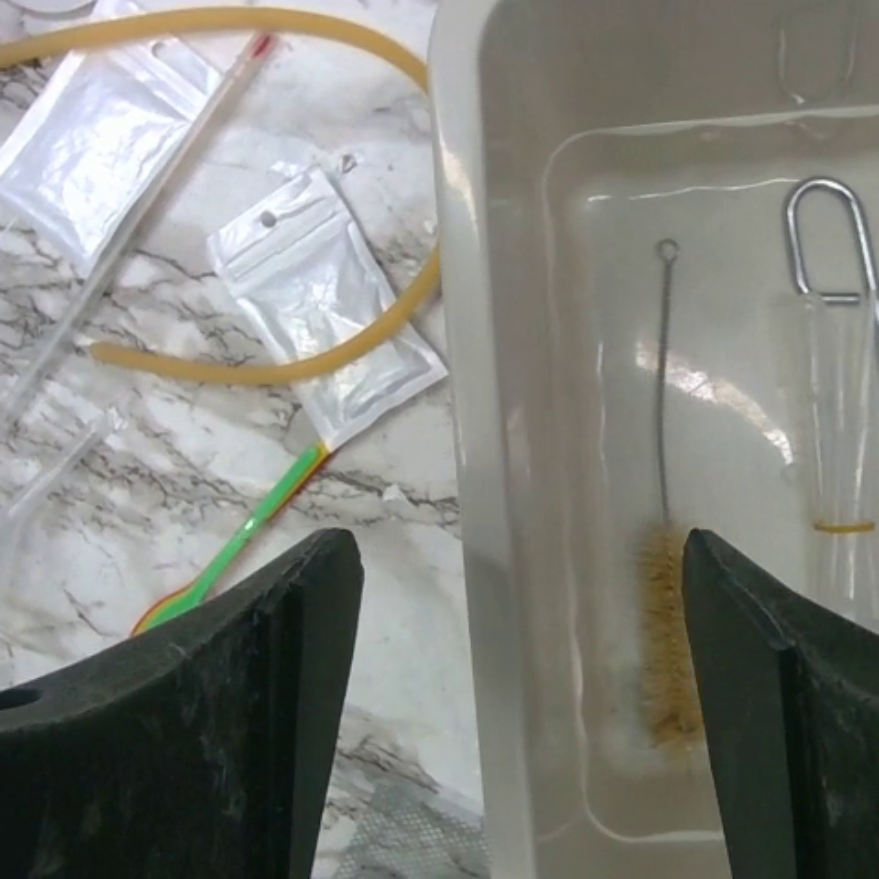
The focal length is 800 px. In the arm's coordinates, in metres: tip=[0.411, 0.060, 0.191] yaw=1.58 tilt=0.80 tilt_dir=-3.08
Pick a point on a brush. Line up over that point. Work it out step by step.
Brush: at (674, 715)
Going straight down, the gripper lands at: (531, 518)
Offset right in the picture ≈ 0.047 m
Offset up in the picture ≈ -0.106 m
Picture right, in the arm's axes = (cos(yaw), sin(yaw)) = (cos(1.58), sin(1.58)) = (-0.009, 1.000)
Picture up, in the arm's axes = (-sin(yaw), cos(yaw)) = (-1.000, -0.009)
Move = offset right × picture right + offset up × picture up = 0.047 × (-0.009, 1.000) + (-0.106) × (-1.000, -0.009) = (0.106, 0.048) m
Goal = tip + move = (0.411, 0.060) + (0.106, 0.048) = (0.517, 0.108) m
Distance to move = √(0.106² + 0.048²) = 0.116 m
Already lined up (within 0.02 m)? 0.116 ≥ 0.02, so no
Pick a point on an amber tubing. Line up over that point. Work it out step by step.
Amber tubing: at (97, 35)
Going straight down, the gripper lands at: (531, 518)
Offset right in the picture ≈ -0.182 m
Offset up in the picture ≈ 0.172 m
Picture right, in the arm's axes = (cos(yaw), sin(yaw)) = (cos(1.58), sin(1.58)) = (-0.009, 1.000)
Picture up, in the arm's axes = (-sin(yaw), cos(yaw)) = (-1.000, -0.009)
Move = offset right × picture right + offset up × picture up = -0.182 × (-0.009, 1.000) + 0.172 × (-1.000, -0.009) = (-0.170, -0.184) m
Goal = tip + move = (0.411, 0.060) + (-0.170, -0.184) = (0.241, -0.124) m
Distance to move = √((-0.170)² + (-0.184)²) = 0.251 m
Already lined up (within 0.02 m)? 0.251 ≥ 0.02, so no
